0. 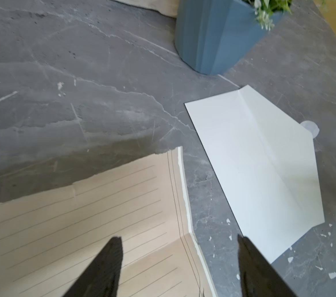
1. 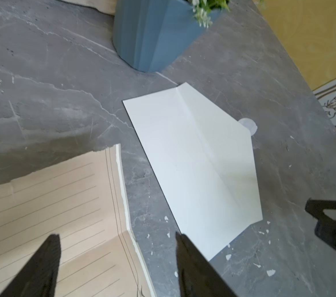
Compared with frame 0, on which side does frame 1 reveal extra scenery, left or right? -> right
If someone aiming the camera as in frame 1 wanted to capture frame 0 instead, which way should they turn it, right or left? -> left
